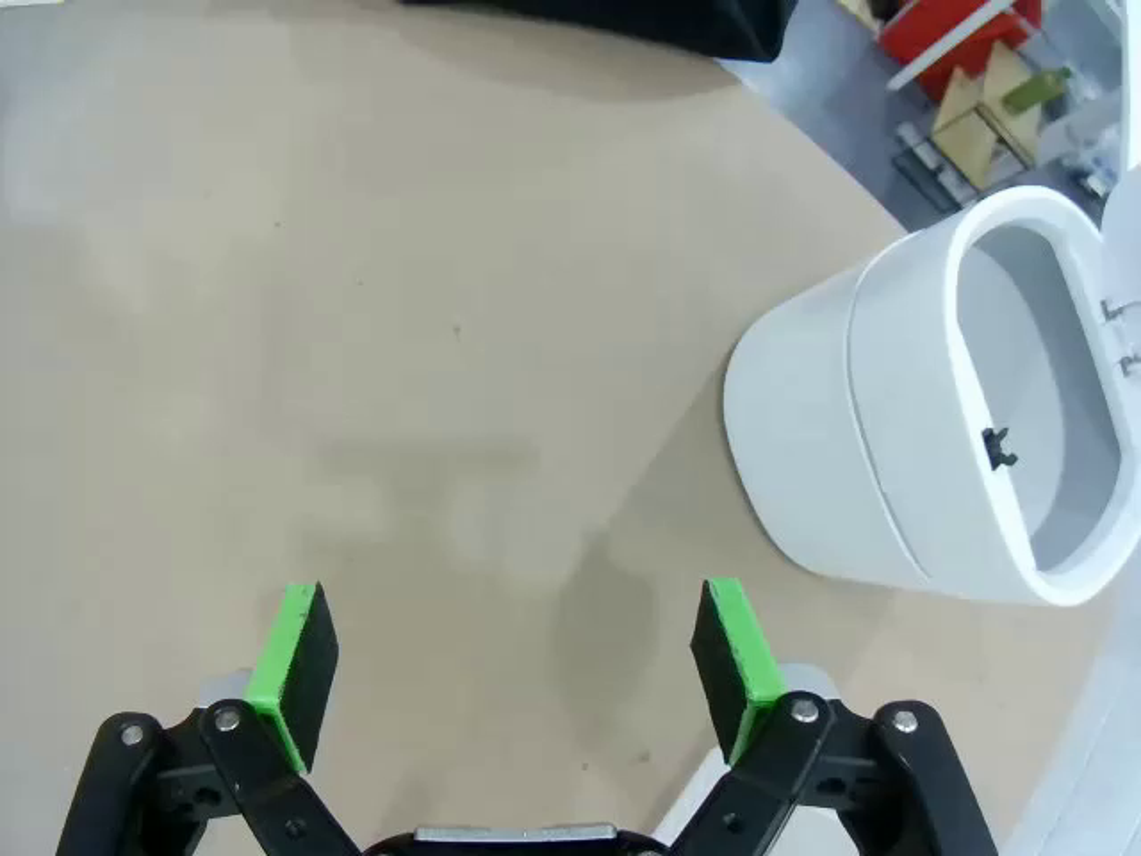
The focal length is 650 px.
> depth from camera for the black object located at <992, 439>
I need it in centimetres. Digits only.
15.5
